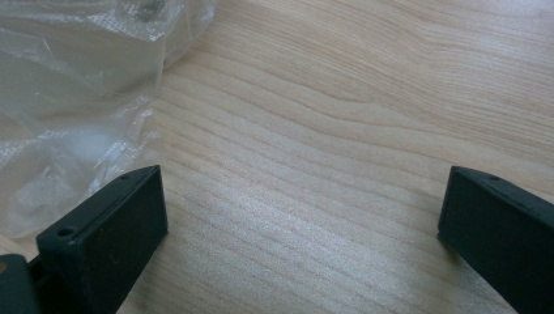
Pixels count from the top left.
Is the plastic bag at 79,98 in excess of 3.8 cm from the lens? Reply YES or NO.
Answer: YES
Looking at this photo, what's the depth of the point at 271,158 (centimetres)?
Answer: 11.0 cm
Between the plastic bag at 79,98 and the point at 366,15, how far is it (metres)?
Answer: 0.133 m
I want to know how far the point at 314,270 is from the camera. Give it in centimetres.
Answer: 9.3 cm
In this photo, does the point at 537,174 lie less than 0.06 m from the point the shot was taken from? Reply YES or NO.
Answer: NO
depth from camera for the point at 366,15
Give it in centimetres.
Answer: 14.4 cm
